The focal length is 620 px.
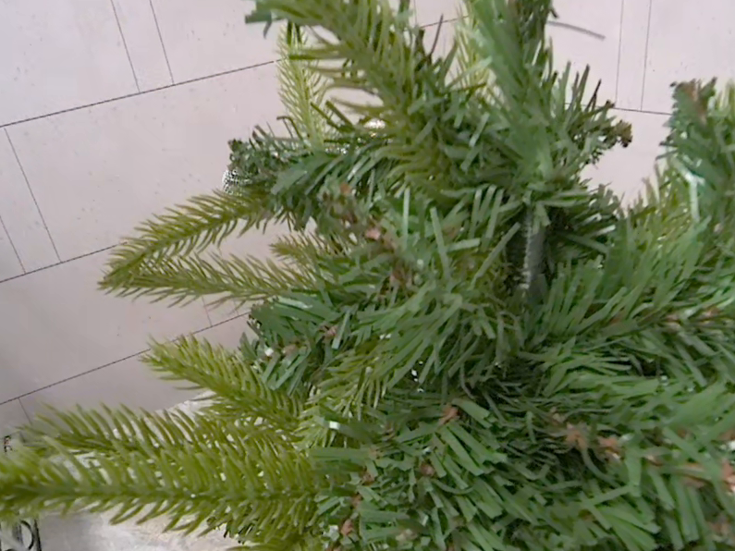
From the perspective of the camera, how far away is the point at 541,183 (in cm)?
17.5

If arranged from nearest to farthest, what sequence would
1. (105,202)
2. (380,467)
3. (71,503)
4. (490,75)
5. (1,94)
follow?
1. (71,503)
2. (380,467)
3. (490,75)
4. (1,94)
5. (105,202)

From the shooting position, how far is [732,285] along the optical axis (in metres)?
0.164

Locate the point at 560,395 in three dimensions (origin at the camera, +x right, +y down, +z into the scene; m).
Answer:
(0.052, 0.030, 0.163)

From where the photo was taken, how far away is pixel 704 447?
12.8cm

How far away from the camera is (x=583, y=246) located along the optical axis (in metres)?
0.190

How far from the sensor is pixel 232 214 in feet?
0.726

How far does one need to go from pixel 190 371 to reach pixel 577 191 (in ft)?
0.381

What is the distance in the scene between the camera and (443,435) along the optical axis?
14.7cm

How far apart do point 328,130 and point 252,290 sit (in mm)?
54

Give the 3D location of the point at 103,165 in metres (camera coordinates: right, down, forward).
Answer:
(-0.290, -0.104, 0.726)

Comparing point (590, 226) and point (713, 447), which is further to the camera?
point (590, 226)

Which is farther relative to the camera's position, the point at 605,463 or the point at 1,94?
the point at 1,94

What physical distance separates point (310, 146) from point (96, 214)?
60.4cm

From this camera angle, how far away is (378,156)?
0.175m

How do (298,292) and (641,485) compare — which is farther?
(298,292)

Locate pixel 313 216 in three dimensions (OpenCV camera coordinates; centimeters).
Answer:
(-1.7, -1.5, 20.5)

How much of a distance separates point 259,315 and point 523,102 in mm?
91

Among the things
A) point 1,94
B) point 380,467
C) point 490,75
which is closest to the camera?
point 380,467

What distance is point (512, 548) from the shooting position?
0.121m

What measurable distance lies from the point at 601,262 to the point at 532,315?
0.078ft

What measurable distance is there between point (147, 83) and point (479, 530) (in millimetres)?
695

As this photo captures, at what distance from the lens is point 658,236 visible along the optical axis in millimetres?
194
